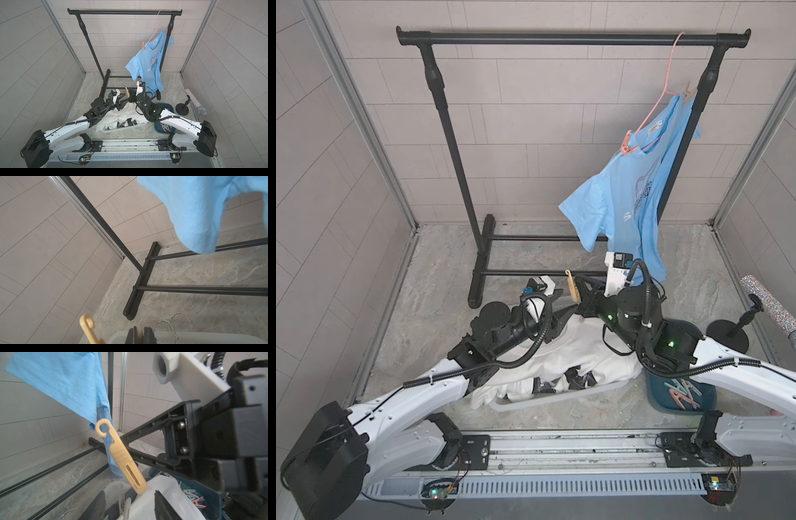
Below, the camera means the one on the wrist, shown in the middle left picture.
the surface at (90, 271) camera distance: 75 cm
the surface at (265, 271) depth estimate: 32 cm
the surface at (74, 314) distance to camera: 66 cm
the surface at (28, 195) observed depth: 58 cm
